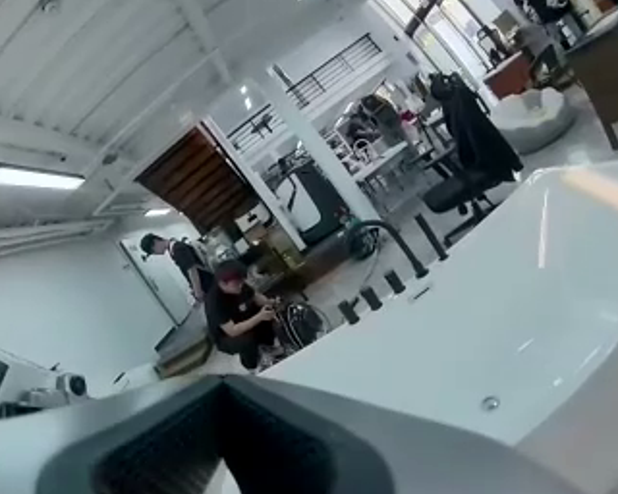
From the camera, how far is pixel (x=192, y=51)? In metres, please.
2.40
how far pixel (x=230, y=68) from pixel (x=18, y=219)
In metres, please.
3.24
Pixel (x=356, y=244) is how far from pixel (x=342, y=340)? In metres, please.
2.34
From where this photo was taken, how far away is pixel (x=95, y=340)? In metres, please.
2.83
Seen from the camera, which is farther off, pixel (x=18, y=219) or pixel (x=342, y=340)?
pixel (x=18, y=219)
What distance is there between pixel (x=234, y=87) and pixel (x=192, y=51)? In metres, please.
0.89
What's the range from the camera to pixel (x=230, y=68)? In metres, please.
3.20
